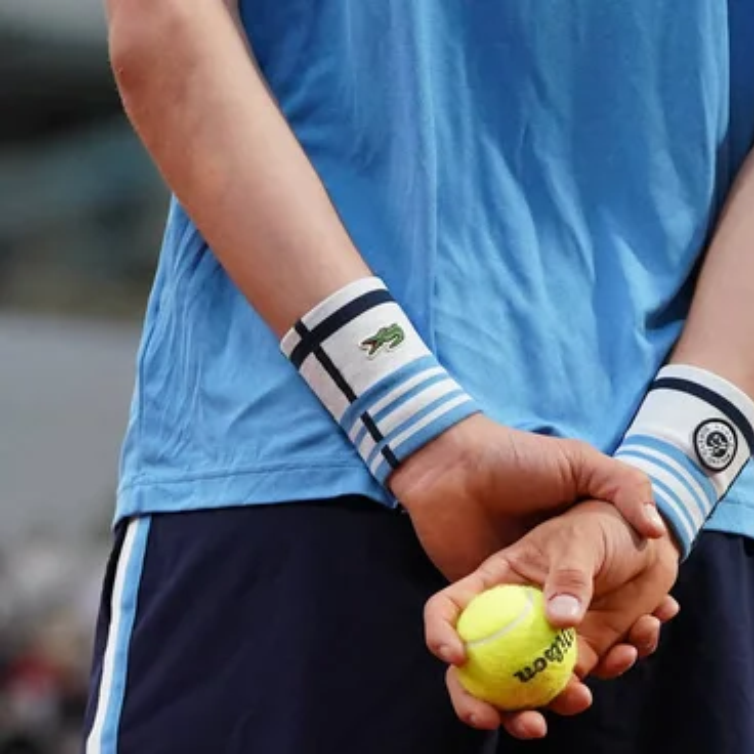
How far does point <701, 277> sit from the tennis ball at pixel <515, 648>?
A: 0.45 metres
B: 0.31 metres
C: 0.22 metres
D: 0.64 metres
B

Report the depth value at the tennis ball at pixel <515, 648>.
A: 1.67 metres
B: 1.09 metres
A

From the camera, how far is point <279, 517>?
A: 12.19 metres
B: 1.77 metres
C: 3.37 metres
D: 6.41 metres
B

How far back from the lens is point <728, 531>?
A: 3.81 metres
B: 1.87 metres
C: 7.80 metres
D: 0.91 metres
B

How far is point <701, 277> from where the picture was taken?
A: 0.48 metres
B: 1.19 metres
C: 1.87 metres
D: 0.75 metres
C

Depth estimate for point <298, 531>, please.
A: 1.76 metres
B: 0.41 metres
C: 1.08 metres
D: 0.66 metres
A

